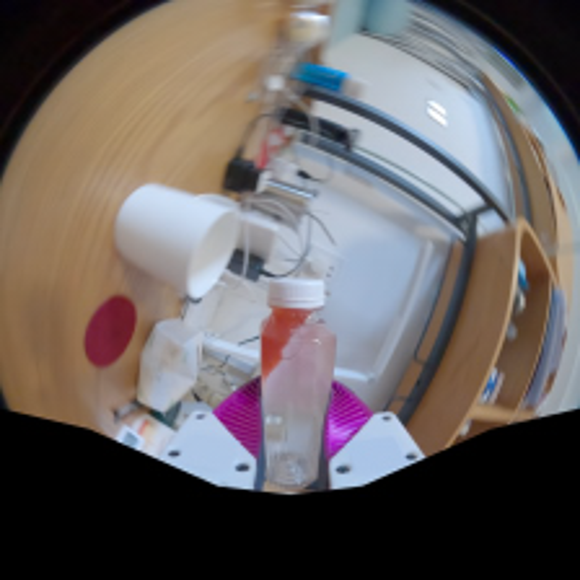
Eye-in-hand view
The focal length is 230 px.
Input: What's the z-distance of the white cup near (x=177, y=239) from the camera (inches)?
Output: 5.1
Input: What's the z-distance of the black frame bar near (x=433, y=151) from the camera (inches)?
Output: 11.9
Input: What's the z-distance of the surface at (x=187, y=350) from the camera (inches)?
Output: 10.7
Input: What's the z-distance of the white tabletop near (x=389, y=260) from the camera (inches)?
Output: 19.7
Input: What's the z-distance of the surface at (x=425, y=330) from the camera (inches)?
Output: 15.3
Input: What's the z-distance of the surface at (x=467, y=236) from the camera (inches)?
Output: 15.5
